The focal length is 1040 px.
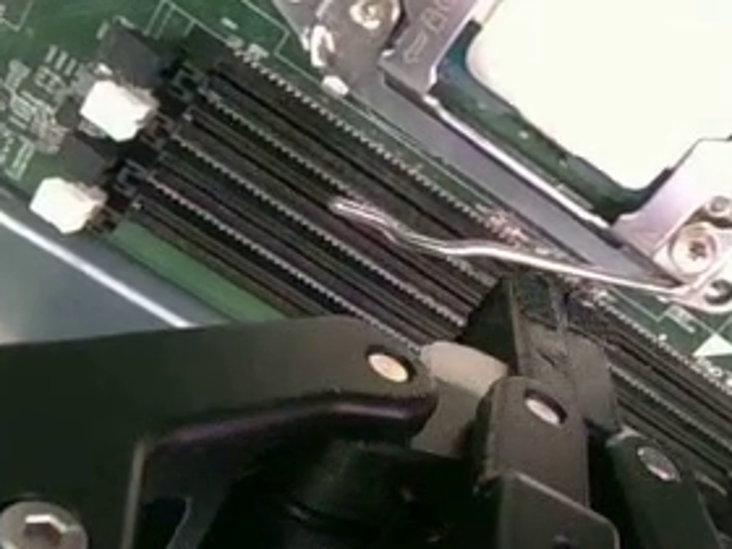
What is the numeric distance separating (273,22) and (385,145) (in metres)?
0.03

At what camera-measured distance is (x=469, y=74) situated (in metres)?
0.17

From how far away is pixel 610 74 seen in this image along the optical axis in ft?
0.55

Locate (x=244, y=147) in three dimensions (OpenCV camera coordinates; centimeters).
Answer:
(-2.0, -2.1, 18.5)

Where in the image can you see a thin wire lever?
(516,254)

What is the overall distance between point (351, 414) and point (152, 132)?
88 mm

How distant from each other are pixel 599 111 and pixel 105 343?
4.05 inches

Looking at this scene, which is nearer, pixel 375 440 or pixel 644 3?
pixel 375 440

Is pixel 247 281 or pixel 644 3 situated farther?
pixel 247 281

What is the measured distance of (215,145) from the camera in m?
0.19

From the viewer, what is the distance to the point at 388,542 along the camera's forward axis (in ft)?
0.36

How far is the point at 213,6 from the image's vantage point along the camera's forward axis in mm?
179

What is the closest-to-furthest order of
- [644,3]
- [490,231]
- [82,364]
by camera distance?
1. [82,364]
2. [644,3]
3. [490,231]

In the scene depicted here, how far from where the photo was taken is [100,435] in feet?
0.27

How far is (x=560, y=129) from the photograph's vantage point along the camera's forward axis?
0.17 m

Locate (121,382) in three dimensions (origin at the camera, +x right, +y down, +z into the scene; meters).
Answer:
(-0.020, 0.009, 0.089)

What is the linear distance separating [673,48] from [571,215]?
3.4 centimetres

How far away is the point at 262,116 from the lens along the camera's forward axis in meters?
0.18
